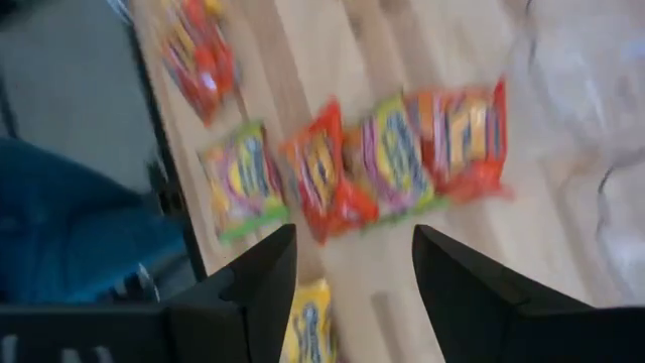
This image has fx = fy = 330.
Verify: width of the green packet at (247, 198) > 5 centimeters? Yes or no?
yes

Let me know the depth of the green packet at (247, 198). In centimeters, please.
42.9 centimeters

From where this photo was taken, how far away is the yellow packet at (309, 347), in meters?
0.385 meters

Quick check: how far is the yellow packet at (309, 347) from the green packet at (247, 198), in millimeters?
200 millimeters

